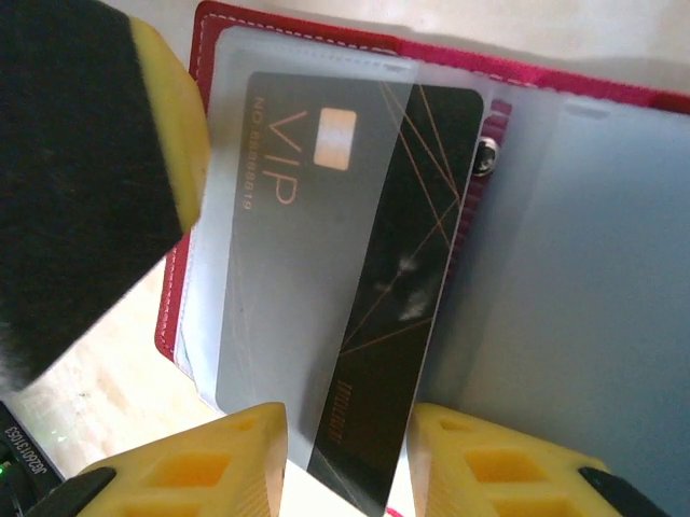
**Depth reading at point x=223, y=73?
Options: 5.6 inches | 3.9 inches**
3.9 inches

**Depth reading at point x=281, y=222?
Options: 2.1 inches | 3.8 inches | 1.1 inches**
3.8 inches

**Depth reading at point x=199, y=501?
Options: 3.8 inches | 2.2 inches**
2.2 inches

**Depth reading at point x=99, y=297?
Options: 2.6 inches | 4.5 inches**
2.6 inches

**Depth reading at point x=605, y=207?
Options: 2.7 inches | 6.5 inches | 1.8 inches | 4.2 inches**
2.7 inches

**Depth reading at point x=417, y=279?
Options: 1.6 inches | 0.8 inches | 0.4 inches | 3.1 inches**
3.1 inches

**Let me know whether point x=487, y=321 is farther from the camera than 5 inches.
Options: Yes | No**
No

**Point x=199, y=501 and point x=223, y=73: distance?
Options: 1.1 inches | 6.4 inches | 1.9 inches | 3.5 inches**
3.5 inches

